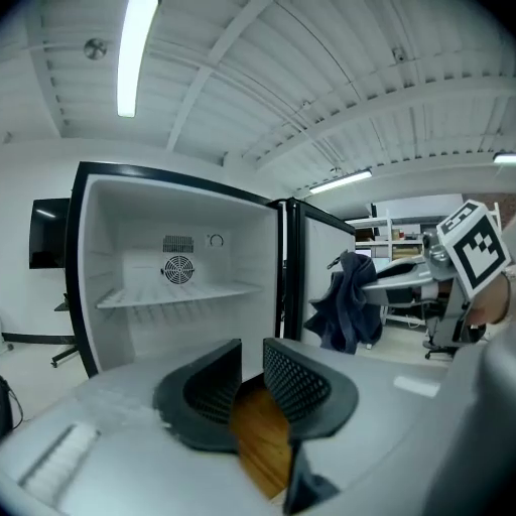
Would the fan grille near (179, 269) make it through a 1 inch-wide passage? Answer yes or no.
No.
